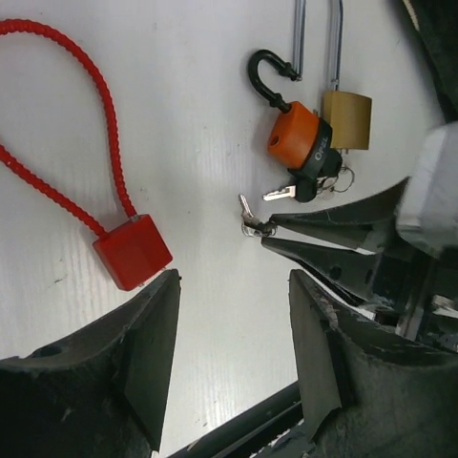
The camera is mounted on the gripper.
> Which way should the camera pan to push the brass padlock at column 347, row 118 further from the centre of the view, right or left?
left
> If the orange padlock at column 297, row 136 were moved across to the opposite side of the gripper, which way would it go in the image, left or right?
left
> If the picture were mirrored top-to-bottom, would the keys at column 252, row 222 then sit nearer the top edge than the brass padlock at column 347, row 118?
yes
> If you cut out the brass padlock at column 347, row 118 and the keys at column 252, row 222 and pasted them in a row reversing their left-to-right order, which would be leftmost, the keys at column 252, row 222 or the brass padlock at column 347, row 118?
the brass padlock
